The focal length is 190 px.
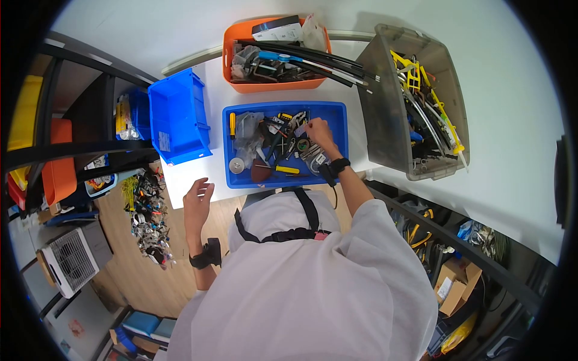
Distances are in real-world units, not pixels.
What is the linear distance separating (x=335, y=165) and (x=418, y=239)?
0.943m

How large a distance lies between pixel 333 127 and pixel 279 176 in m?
0.280

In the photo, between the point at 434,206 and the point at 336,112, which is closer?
the point at 336,112

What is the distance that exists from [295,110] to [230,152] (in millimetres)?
282

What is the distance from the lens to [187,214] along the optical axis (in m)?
0.377

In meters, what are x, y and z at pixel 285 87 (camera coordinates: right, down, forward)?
(-0.006, -0.332, 0.585)

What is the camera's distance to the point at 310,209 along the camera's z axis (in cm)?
49.2

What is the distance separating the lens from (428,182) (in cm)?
72.4

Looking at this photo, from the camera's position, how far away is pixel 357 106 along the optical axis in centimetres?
67.8

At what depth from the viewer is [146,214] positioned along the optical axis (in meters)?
1.339

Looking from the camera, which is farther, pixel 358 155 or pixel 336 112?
pixel 358 155

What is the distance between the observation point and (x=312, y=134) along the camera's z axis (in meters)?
0.537

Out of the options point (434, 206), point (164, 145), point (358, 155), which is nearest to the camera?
point (164, 145)

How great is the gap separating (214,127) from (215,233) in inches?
45.23

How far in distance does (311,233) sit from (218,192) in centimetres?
43.6

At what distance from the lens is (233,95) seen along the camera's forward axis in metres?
0.625

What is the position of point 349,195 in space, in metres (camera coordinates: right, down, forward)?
(0.162, 0.035, 0.463)

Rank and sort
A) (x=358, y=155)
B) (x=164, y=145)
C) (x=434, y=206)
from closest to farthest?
(x=164, y=145)
(x=358, y=155)
(x=434, y=206)

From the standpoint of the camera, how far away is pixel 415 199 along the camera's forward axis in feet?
3.114

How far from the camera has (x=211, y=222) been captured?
1.505 m

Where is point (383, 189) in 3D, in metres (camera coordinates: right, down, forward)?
(0.793, 0.062, 1.374)

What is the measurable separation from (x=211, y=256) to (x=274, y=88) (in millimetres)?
562

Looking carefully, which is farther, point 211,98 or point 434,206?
point 434,206
